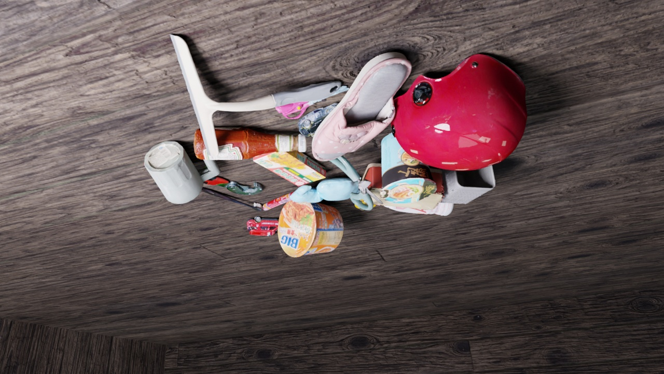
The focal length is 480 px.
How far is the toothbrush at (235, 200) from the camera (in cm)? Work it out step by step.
Edge pixels: (201, 190), (261, 207)
Actual span parallel to the image plane ~ 15.3 cm
Span in pixels = sqrt((261 - 201)**2 + (207 - 190)**2) = 62 px
Distance from the camera = focal length * actual span / span in pixels = 480 * 15.3 / 62 = 118.5 cm
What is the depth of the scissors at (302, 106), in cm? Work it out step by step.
Edge pixels: (277, 111), (348, 88)
Actual span parallel to the image plane ~ 12.9 cm
Span in pixels = sqrt((348 - 277)**2 + (111 - 88)**2) = 75 px
Distance from the camera = focal length * actual span / span in pixels = 480 * 12.9 / 75 = 82.6 cm
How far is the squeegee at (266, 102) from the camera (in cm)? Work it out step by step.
Edge pixels: (186, 87), (347, 87)
Actual span parallel to the image plane ~ 25.9 cm
Span in pixels = 347 - 186 = 161 px
Distance from the camera = focal length * actual span / span in pixels = 480 * 25.9 / 161 = 77.2 cm
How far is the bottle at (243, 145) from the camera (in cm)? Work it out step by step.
Edge pixels: (193, 143), (305, 143)
Actual span parallel to the image plane ~ 21.1 cm
Span in pixels = 305 - 193 = 112 px
Distance from the camera = focal length * actual span / span in pixels = 480 * 21.1 / 112 = 90.4 cm
